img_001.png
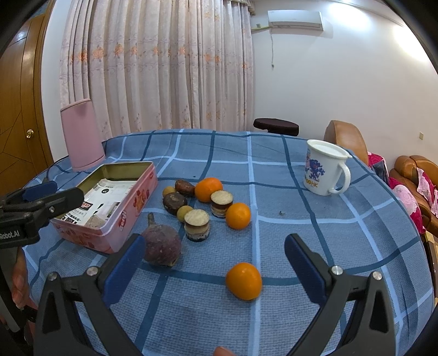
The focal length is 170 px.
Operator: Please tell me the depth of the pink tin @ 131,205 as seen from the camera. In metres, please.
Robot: 0.232 m
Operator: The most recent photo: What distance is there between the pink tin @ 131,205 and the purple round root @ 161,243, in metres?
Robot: 0.107 m
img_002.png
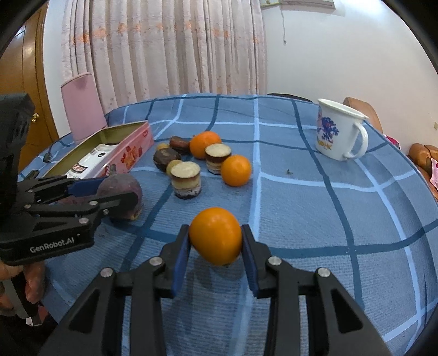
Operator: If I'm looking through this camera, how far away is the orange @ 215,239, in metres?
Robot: 0.096 m
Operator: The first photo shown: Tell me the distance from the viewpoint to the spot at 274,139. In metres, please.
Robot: 0.439 m
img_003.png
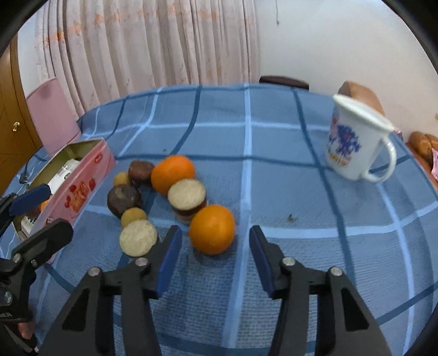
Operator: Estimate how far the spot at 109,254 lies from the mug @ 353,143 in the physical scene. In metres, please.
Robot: 0.293 m
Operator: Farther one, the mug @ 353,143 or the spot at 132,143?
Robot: the spot at 132,143
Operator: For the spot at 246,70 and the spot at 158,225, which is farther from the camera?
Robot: the spot at 246,70
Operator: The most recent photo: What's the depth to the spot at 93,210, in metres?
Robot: 0.172 m
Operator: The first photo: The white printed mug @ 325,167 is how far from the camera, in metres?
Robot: 0.265 m
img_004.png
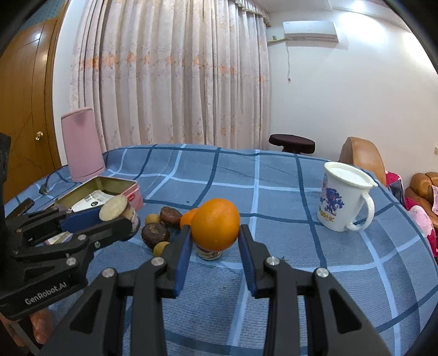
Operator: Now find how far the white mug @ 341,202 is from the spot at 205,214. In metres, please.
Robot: 0.217 m
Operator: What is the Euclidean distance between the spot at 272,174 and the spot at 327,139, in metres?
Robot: 2.200 m
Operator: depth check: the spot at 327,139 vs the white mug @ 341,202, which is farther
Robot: the spot at 327,139
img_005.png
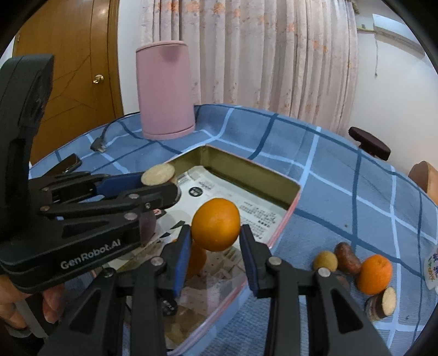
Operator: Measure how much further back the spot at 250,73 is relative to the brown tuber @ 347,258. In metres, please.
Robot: 0.837 m
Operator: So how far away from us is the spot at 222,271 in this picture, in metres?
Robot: 0.138 m
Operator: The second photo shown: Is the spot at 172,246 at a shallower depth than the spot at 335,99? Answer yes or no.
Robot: yes
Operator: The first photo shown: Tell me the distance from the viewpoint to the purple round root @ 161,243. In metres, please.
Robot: 0.159 m
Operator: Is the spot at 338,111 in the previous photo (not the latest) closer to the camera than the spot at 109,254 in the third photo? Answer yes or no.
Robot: no
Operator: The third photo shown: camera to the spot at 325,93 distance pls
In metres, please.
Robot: 1.600 m
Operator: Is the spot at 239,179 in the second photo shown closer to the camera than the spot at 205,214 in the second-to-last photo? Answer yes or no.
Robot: no
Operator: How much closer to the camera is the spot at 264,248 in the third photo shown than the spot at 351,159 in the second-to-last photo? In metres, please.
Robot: 0.834 m
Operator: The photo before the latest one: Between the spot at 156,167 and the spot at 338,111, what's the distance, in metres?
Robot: 2.382 m
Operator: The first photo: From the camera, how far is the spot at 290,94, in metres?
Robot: 1.990 m
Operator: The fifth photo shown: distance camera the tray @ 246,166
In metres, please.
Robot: 0.207 m
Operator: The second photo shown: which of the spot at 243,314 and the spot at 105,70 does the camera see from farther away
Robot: the spot at 105,70
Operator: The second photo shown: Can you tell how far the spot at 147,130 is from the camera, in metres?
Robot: 0.288 m
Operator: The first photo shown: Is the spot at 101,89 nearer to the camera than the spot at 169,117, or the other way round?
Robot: the spot at 101,89
